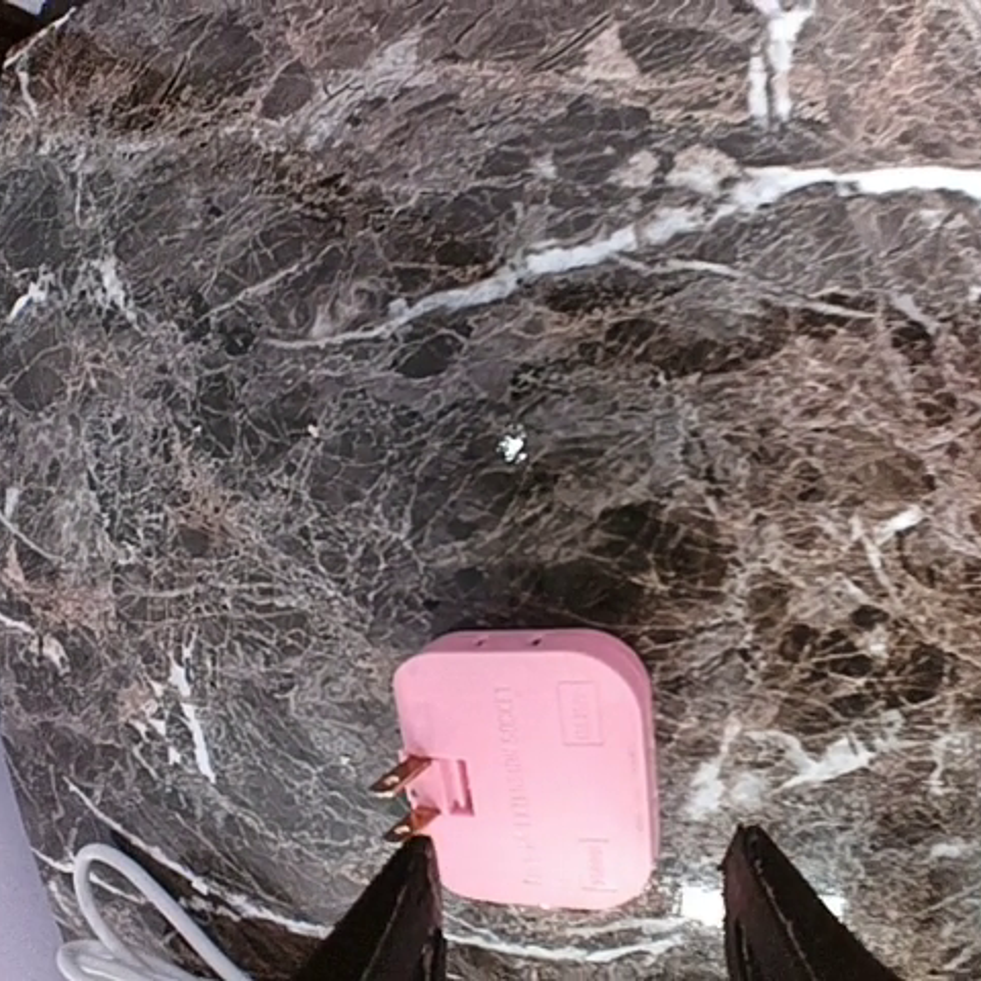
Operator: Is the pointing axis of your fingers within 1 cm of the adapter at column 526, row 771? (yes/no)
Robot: No.
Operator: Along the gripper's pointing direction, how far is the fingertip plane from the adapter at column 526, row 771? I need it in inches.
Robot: Approx. 1.6 in.
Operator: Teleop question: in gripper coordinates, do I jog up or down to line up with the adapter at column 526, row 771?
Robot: Down.
